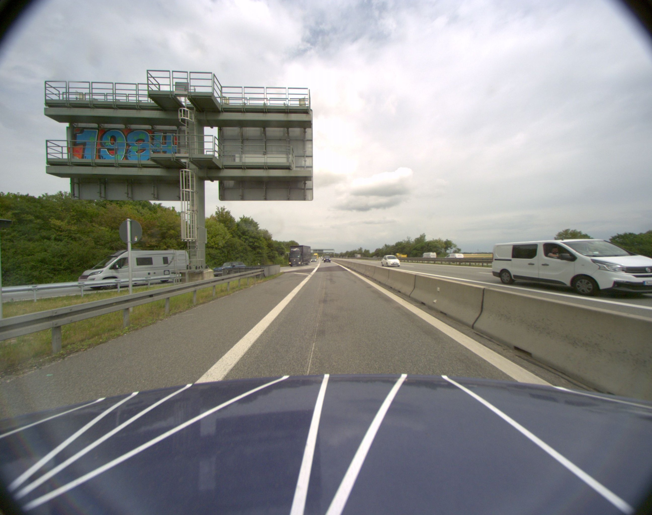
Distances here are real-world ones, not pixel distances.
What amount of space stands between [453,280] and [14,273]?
2969 cm

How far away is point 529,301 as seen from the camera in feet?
24.5

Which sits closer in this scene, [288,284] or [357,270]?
[288,284]

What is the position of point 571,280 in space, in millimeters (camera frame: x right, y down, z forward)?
(8933, 753, 8392)

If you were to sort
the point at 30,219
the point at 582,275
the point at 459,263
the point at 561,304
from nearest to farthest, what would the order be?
the point at 561,304, the point at 582,275, the point at 30,219, the point at 459,263

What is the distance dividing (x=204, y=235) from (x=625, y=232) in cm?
10651

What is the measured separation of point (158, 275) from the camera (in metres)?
16.4

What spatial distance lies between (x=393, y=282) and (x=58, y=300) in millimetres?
15672

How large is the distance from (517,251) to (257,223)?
39074mm

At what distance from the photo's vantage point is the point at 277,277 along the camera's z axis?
61.2 ft

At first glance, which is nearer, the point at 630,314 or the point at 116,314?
the point at 116,314

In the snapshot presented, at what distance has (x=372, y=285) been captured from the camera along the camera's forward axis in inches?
492

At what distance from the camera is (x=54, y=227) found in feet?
64.6

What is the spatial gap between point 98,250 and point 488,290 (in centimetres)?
3069

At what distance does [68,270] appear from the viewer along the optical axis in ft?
61.7

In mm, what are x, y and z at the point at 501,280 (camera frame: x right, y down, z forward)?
(8319, 984, 10923)

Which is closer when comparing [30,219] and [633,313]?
[633,313]

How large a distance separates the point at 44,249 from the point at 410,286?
27.1m

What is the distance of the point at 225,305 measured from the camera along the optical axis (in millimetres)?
8296

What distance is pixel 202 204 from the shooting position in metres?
13.1

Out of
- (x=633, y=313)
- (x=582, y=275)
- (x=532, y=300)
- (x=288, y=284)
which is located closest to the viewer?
(x=633, y=313)

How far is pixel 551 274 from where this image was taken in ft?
28.2

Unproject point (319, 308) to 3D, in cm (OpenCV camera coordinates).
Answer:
(-26, 155, 733)
